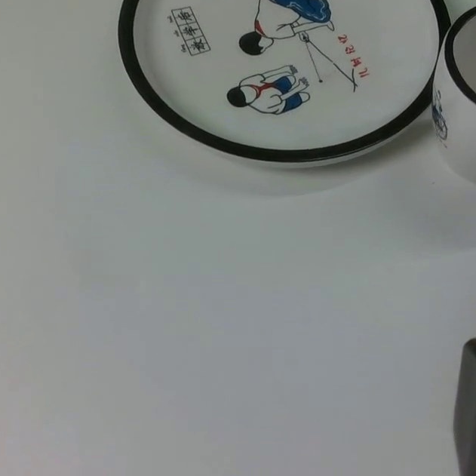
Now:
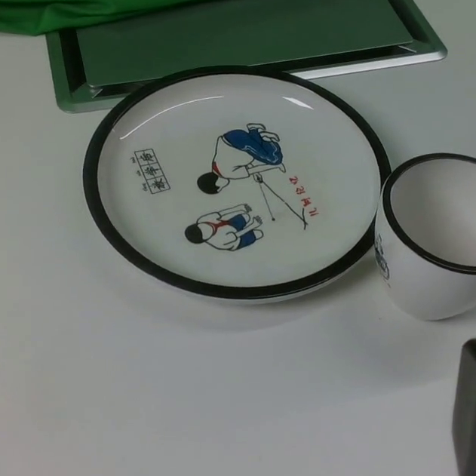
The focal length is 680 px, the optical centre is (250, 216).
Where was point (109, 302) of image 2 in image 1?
[152, 167]
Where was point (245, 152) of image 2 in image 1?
[290, 9]
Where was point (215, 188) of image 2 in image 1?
[258, 49]
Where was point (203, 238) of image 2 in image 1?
[246, 102]
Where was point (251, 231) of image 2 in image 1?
[297, 93]
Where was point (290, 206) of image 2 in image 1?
[338, 66]
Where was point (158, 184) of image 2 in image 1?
[197, 45]
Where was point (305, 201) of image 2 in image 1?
[355, 61]
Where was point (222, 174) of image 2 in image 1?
[266, 34]
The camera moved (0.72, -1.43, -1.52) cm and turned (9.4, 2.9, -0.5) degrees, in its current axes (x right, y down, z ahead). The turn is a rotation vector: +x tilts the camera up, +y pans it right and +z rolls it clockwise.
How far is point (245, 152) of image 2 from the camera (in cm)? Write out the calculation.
In image 1: (290, 9)
Lens distortion: small
With the camera's turn undone = (290, 9) rotated by (-9.4, -2.9, 0.5) degrees = (256, 127)
Disparity in y = 127 − 152 = -25 px
Pixels from centre = 127 − 216 = -89 px
Depth = (focal length × move down − pixels from centre × move ahead) ÷ disparity = (680 × (-1.43) − (-89) × (-1.52)) ÷ (-25) = (-972.4 − 135.28) ÷ (-25) = -1107.68 ÷ (-25) = 44.3 cm
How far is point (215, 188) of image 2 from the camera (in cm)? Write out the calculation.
In image 1: (258, 49)
Lens distortion: small
With the camera's turn undone = (258, 49) rotated by (-9.4, -2.9, 0.5) degrees = (225, 164)
Disparity in y = 164 − 188 = -24 px
Pixels from centre = 164 − 216 = -52 px
Depth = (focal length × move down − pixels from centre × move ahead) ÷ disparity = (680 × (-1.43) − (-52) × (-1.52)) ÷ (-24) = (-972.4 − 79.04) ÷ (-24) = -1051.44 ÷ (-24) = 43.8 cm
